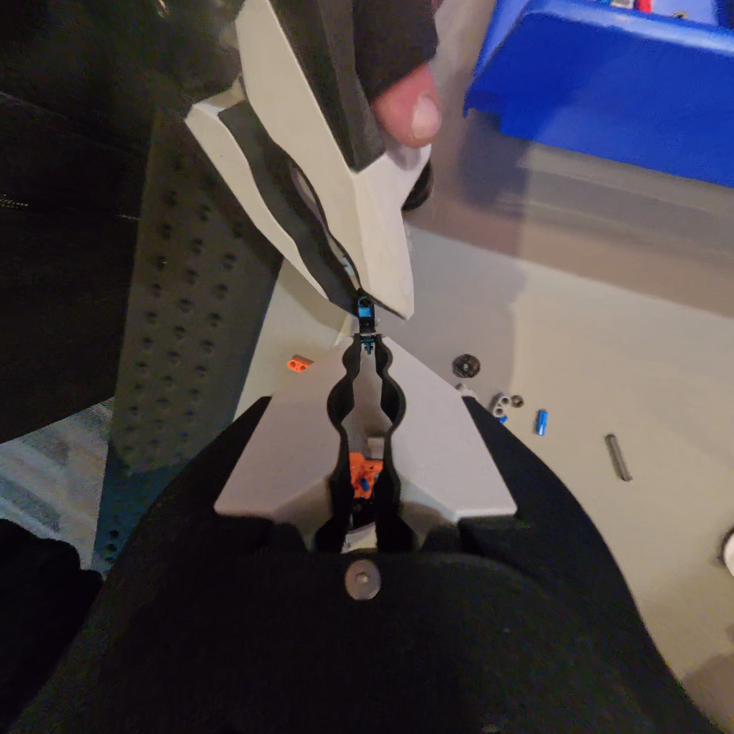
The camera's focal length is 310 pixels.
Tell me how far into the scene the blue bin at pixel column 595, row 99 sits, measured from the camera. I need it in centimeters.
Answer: ~10.7 centimetres.
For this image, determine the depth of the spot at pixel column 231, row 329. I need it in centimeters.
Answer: ~21.8 centimetres.
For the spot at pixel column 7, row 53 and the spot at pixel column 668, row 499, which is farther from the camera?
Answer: The spot at pixel column 668, row 499.
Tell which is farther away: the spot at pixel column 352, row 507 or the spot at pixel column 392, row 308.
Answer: The spot at pixel column 352, row 507.
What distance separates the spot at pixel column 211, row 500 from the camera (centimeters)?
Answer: ~6.5 centimetres.
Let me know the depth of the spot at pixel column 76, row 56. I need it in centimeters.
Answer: ~16.3 centimetres.
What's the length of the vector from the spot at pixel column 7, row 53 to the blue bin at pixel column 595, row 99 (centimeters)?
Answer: ~25.4 centimetres.
